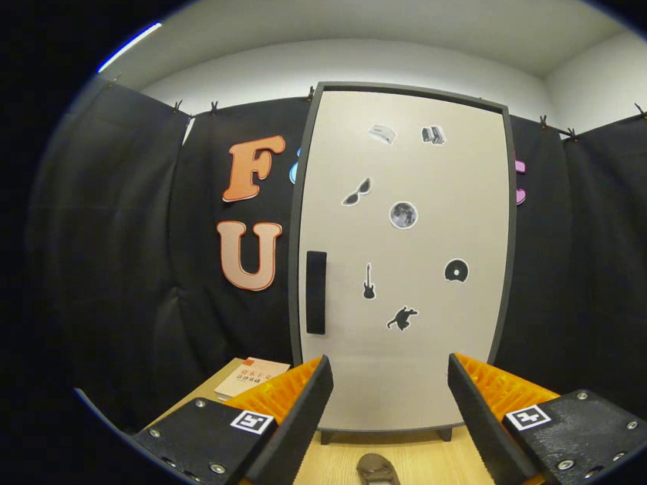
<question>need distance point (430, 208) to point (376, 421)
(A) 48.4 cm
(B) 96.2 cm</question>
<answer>A</answer>
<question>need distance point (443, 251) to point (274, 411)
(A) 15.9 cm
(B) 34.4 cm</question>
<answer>B</answer>
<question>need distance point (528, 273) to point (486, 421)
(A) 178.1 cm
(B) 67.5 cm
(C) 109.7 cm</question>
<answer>C</answer>
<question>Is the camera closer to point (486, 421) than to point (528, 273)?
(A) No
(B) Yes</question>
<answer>B</answer>
